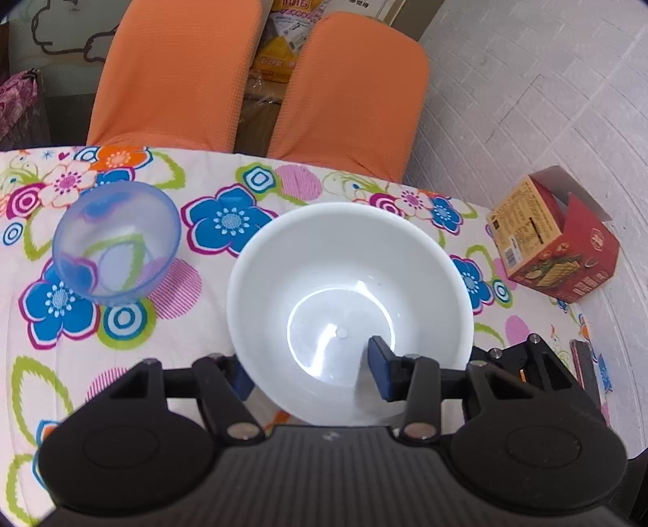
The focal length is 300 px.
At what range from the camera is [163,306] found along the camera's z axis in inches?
7.60

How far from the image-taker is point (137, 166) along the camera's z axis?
24.3cm

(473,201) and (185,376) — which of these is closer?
(185,376)

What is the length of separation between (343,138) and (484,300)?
0.559 meters

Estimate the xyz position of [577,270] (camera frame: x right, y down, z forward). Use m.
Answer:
(0.375, 0.001, 0.354)

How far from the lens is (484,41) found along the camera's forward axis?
622 mm

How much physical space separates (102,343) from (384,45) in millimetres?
790

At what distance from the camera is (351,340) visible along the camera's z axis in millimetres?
159

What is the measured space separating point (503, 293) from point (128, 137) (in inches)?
32.16

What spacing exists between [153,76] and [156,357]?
631mm

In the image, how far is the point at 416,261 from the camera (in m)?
0.152

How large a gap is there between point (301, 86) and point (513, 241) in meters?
0.552

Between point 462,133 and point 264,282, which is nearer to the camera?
point 264,282

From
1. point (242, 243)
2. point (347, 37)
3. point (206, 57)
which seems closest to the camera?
point (242, 243)

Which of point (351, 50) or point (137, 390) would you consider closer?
point (137, 390)

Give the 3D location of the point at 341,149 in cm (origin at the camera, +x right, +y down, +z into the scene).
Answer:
(1.7, -30.9, 73.9)

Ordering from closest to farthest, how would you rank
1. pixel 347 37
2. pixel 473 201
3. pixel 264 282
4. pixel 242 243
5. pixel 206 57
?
pixel 264 282, pixel 242 243, pixel 206 57, pixel 347 37, pixel 473 201

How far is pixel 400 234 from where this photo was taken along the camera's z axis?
5.89 inches

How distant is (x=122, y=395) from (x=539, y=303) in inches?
19.71

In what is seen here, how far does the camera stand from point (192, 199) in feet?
0.825

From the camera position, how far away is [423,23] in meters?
0.843

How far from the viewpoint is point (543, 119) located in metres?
0.505

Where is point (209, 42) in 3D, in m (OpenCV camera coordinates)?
(-0.263, -0.474, 0.457)
